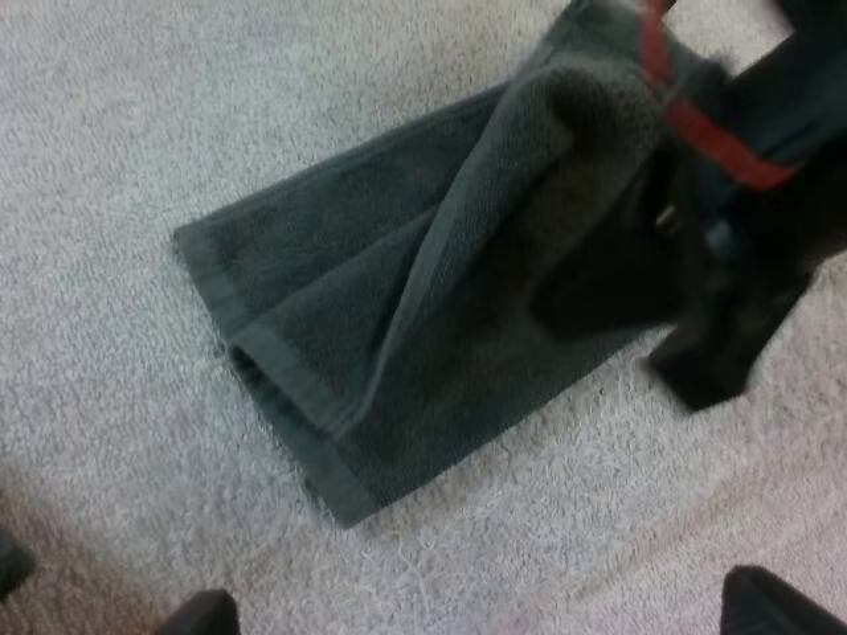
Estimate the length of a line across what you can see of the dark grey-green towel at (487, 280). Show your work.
Actual size ~ 13.1 cm
Edge pixels: (401, 130), (554, 396)
Size in pixels = sqrt((554 - 401)**2 + (396 - 130)**2) = 307 px
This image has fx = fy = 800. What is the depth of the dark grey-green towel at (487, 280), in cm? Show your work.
Depth = focal length * actual size / size in pixels = 800 * 13.1 / 307 = 34.1 cm
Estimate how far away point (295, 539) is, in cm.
29.3
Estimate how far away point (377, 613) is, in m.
0.295
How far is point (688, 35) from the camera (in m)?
0.405
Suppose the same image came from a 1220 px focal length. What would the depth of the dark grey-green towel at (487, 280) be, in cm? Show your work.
Depth = focal length * actual size / size in pixels = 1220 * 13.1 / 307 = 52.1 cm
